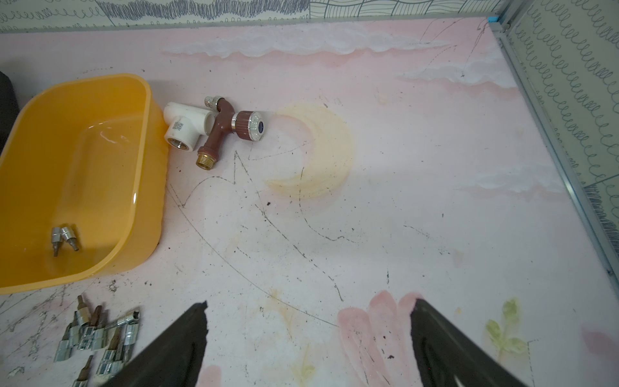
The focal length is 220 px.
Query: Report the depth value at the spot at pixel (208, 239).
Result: 27.3 cm.
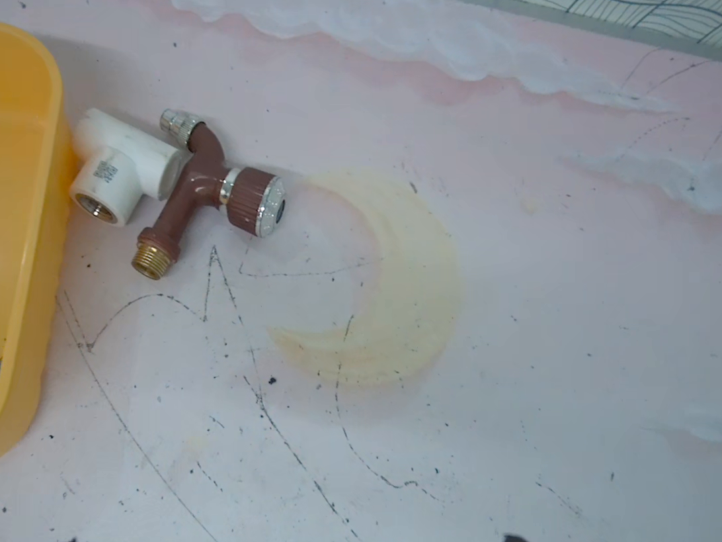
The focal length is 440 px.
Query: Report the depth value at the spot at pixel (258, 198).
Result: 27.0 cm.
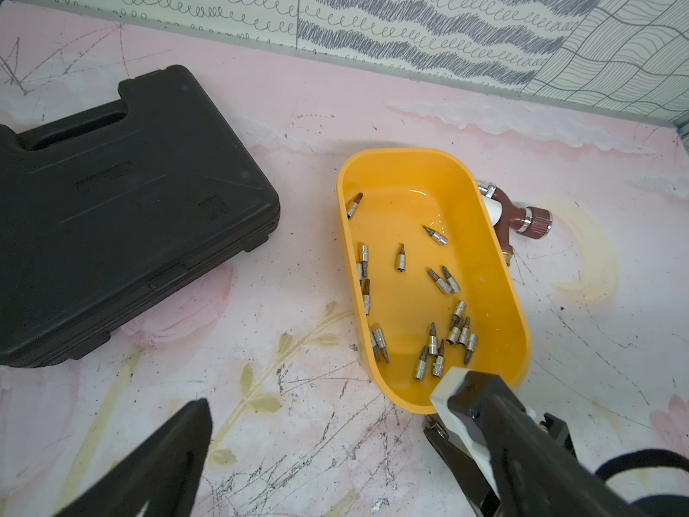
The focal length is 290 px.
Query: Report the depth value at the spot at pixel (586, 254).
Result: 41.2 cm.
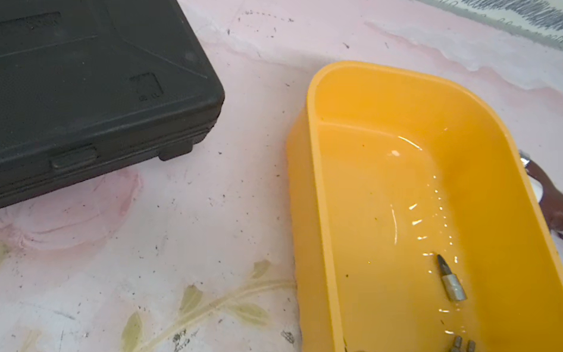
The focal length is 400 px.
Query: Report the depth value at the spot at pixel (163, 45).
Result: 26.9 cm.
